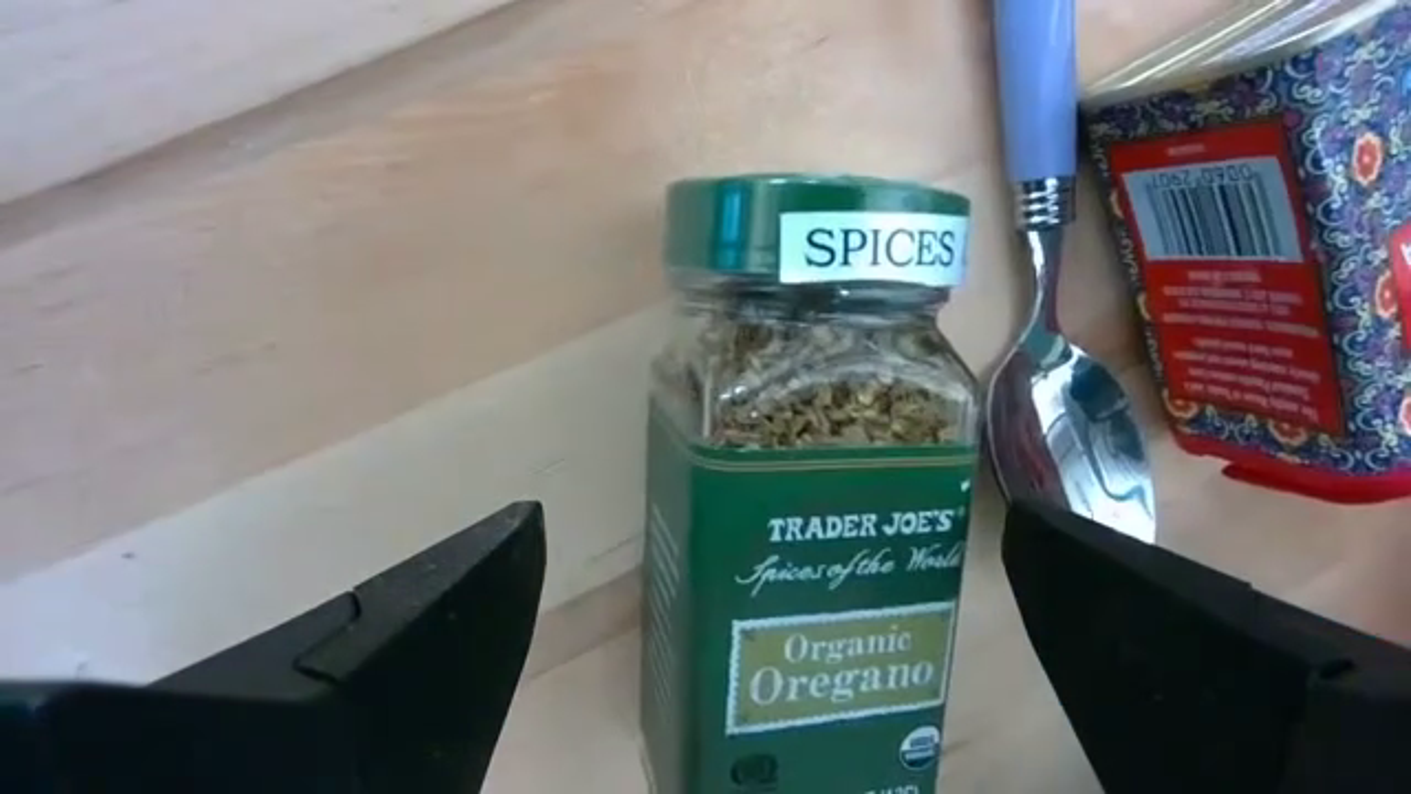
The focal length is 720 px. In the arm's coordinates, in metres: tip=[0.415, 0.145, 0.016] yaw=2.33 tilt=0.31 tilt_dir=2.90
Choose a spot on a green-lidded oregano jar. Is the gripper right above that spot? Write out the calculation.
Green-lidded oregano jar: pixel (814, 508)
Spot straight below the gripper: (777, 528)
Gap right in the image ≈ -0.002 m
Gap up in the image ≈ 0.009 m
Image right, in the arm's axes = (cos(yaw), sin(yaw)) = (cos(2.33), sin(2.33)) = (-0.688, 0.725)
Image up, in the arm's axes = (-sin(yaw), cos(yaw)) = (-0.725, -0.688)
Move = gap right * image right + gap up * image up = -0.002 * (-0.688, 0.725) + 0.009 * (-0.725, -0.688) = (-0.005, -0.008) m
Goal = tip + move = (0.415, 0.145) + (-0.005, -0.008) = (0.410, 0.137) m
Length of the move = sqrt((-0.005)^2 + (-0.008)^2) = 0.009 m
Lined up (within 0.02 m)? 0.009 < 0.02, so yes
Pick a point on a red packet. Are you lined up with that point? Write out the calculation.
Red packet: pixel (1257, 265)
Spot straight below the gripper: (777, 528)
Gap right in the image ≈ 0.080 m
Gap up in the image ≈ 0.040 m
Image right, in the arm's axes = (cos(yaw), sin(yaw)) = (cos(2.33), sin(2.33)) = (-0.688, 0.725)
Image up, in the arm's axes = (-sin(yaw), cos(yaw)) = (-0.725, -0.688)
Move = gap right * image right + gap up * image up = 0.080 * (-0.688, 0.725) + 0.040 * (-0.725, -0.688) = (-0.084, 0.030) m
Goal = tip + move = (0.415, 0.145) + (-0.084, 0.030) = (0.331, 0.175) m
Length of the move = sqrt((-0.084)^2 + 0.030^2) = 0.089 m
Lined up (within 0.02 m)? 0.089 >= 0.02, so no
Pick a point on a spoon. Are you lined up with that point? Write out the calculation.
Spoon: pixel (1059, 420)
Spot straight below the gripper: (777, 528)
Gap right in the image ≈ 0.060 m
Gap up in the image ≈ 0.011 m
Image right, in the arm's axes = (cos(yaw), sin(yaw)) = (cos(2.33), sin(2.33)) = (-0.688, 0.725)
Image up, in the arm's axes = (-sin(yaw), cos(yaw)) = (-0.725, -0.688)
Move = gap right * image right + gap up * image up = 0.060 * (-0.688, 0.725) + 0.011 * (-0.725, -0.688) = (-0.049, 0.036) m
Goal = tip + move = (0.415, 0.145) + (-0.049, 0.036) = (0.366, 0.181) m
Length of the move = sqrt((-0.049)^2 + 0.036^2) = 0.061 m
Lined up (within 0.02 m)? 0.061 >= 0.02, so no
